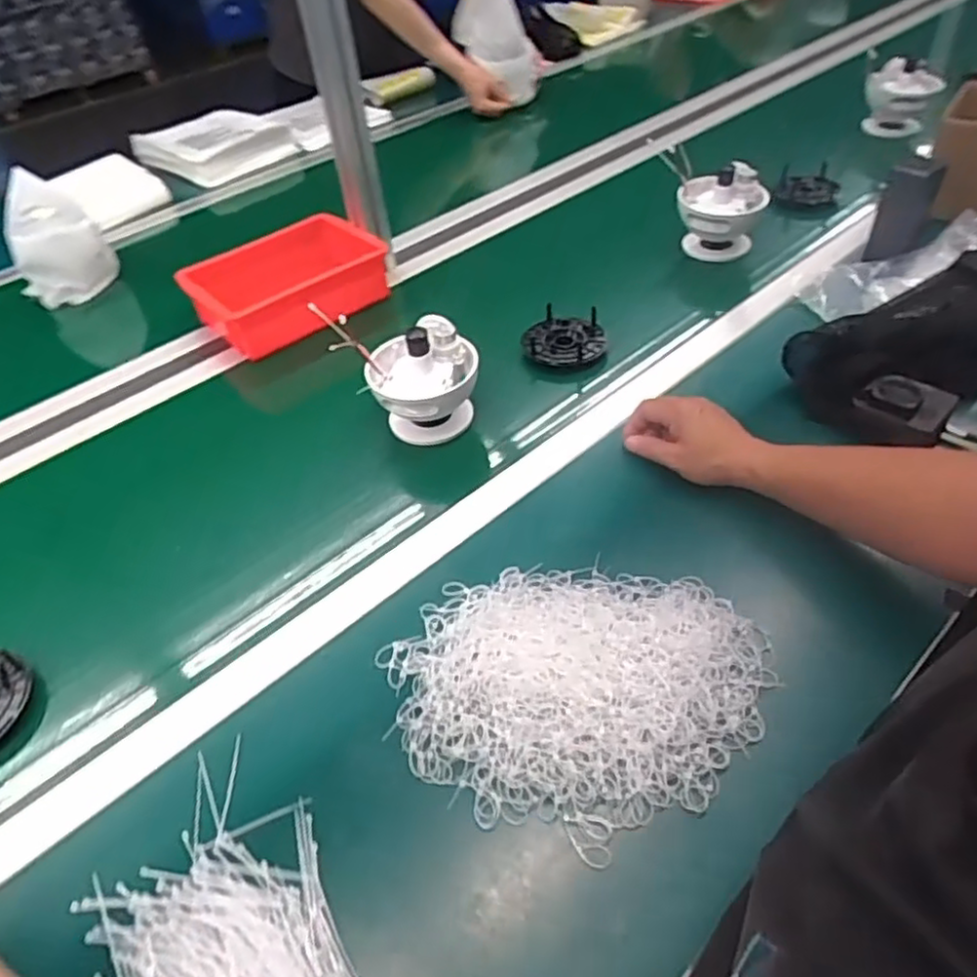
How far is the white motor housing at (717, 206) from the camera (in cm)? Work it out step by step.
Endpoints: (732, 162), (732, 261)
Physical size ≈ 14.2 cm
Size in the image = 261 - 162 = 99 px
Focal length ≈ 700 px
Depth = focal length * physical size / size in the image = 700 * 14.2 / 99 = 100.4 cm
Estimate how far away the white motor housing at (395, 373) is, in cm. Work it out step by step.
Endpoints: (312, 303), (419, 446)
Physical size ≈ 19.6 cm
Size in the image = sqrt((419 - 312)^2 + (446 - 303)^2) = 179 px
Depth = focal length * physical size / size in the image = 700 * 19.6 / 179 = 76.6 cm
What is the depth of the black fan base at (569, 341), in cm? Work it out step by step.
Endpoints: (521, 340), (607, 340)
Physical size ≈ 10.7 cm
Size in the image = 607 - 521 = 86 px
Depth = focal length * physical size / size in the image = 700 * 10.7 / 86 = 87.1 cm
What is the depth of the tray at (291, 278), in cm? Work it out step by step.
Endpoints: (202, 321), (387, 246)
Physical size ≈ 27.5 cm
Size in the image = sqrt((387 - 202)^2 + (321 - 246)^2) = 200 px
Depth = focal length * physical size / size in the image = 700 * 27.5 / 200 = 96.2 cm
